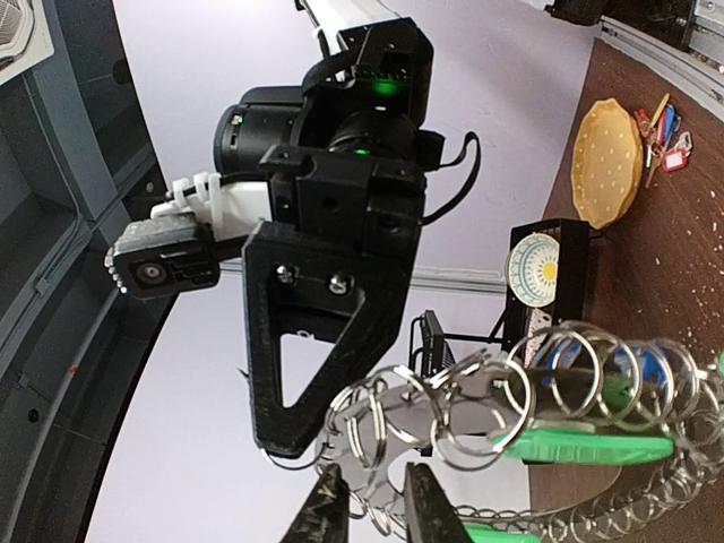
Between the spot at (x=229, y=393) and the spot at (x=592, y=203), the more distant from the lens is the spot at (x=229, y=393).
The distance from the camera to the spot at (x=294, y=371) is 34.5 inches.
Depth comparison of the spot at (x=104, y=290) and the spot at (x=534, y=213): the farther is the spot at (x=104, y=290).
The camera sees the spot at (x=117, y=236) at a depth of 91.2 inches.
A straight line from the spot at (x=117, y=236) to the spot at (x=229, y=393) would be 86.7 inches long.
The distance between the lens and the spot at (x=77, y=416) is 90.2 inches.
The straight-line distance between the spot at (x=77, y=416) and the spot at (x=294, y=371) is 108.2 inches.
